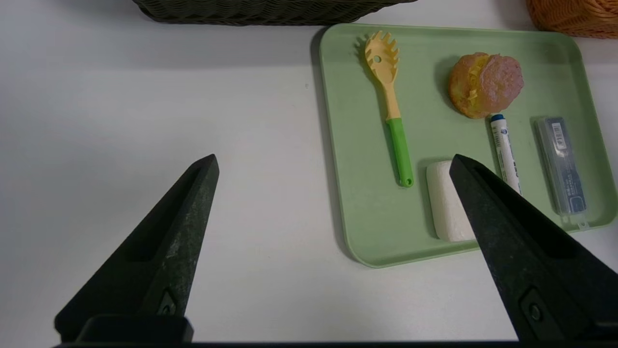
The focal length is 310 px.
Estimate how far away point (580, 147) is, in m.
0.42
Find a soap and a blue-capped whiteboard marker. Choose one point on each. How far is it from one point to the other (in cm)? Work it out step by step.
Soap: pixel (454, 228), depth ≈ 32.4 cm
Blue-capped whiteboard marker: pixel (498, 122), depth ≈ 37.4 cm
Offset across the image ≈ 14.3 cm
Depth offset = 37.4 − 32.4 = 5.0 cm
Total distance = √(offset across the image² + depth offset²) = √(14.3² + 5.0²) = 15.1 cm
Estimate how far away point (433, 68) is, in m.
0.38
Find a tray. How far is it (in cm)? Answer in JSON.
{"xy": [389, 231], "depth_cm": 33.4}
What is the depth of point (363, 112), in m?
0.35
